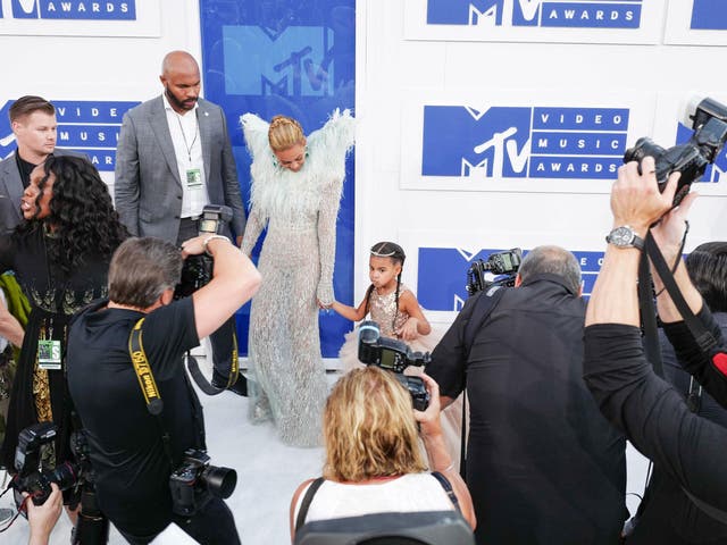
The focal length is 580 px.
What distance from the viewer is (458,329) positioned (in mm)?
1751

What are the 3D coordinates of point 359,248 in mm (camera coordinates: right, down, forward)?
(-27, -166, 3934)

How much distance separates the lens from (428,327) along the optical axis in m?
3.00

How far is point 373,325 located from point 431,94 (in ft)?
8.61

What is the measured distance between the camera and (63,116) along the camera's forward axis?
375 cm

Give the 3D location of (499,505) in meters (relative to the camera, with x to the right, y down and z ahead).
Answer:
(0.39, 0.67, 1.65)

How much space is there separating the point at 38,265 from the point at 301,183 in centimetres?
145

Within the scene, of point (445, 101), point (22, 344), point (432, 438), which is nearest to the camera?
point (432, 438)

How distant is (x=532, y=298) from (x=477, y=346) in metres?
0.21

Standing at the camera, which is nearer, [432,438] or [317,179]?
[432,438]

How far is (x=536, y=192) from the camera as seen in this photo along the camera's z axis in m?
3.82

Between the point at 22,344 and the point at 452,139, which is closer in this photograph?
the point at 22,344

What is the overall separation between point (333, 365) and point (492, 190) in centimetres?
167

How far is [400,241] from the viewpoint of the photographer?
390 centimetres

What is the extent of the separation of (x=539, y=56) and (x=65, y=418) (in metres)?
3.27

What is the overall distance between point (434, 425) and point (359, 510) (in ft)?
1.16

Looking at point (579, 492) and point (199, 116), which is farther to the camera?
point (199, 116)

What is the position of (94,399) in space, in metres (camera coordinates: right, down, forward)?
(-0.69, 0.33, 1.49)

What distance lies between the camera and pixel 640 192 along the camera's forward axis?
3.09 ft

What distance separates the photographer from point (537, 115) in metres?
3.69

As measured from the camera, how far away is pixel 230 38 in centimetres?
365

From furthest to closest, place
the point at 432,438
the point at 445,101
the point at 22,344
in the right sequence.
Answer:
the point at 445,101
the point at 22,344
the point at 432,438

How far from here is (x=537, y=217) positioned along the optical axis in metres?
3.88
